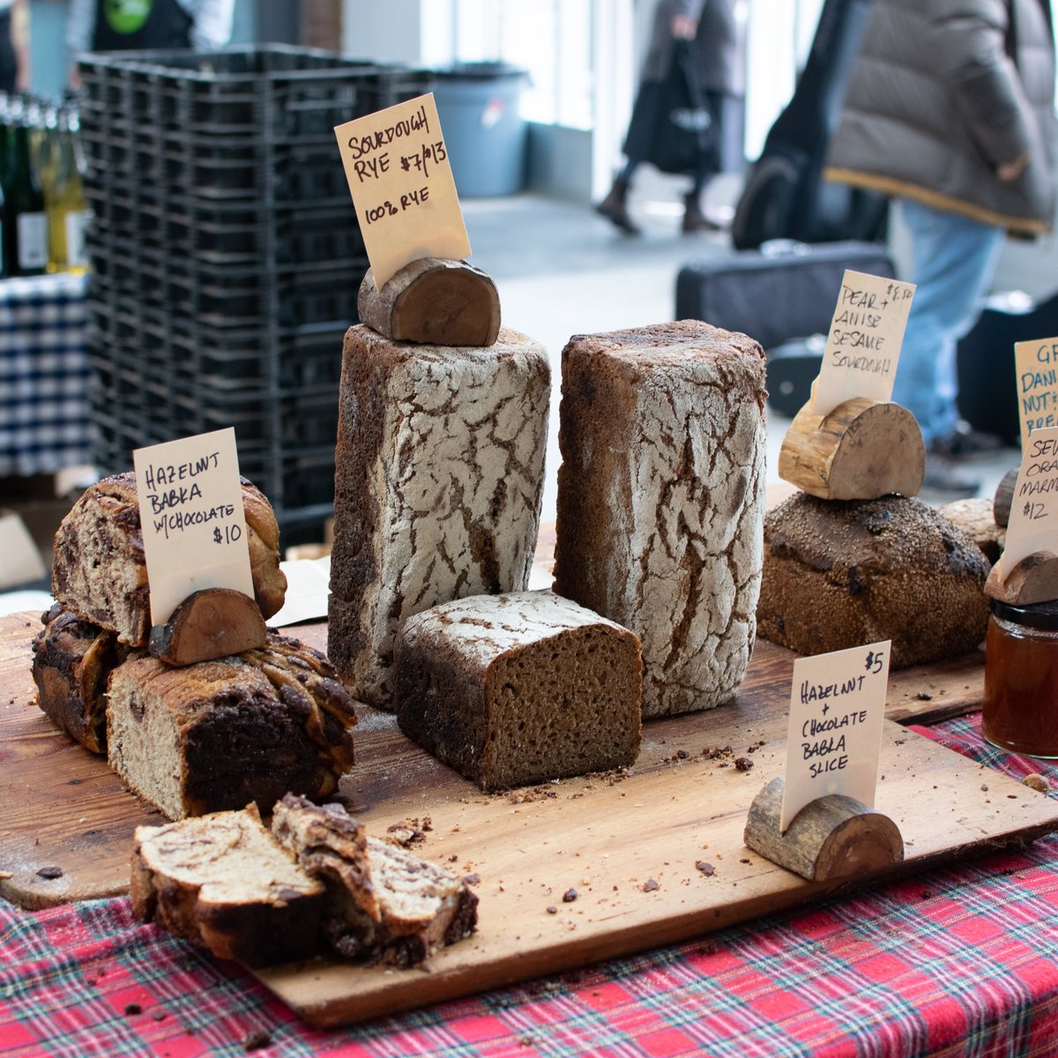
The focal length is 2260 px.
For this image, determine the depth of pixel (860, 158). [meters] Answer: ~4.45 m
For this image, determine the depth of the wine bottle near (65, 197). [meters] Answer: ~3.67 m
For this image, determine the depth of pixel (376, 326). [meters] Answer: ~2.26 m
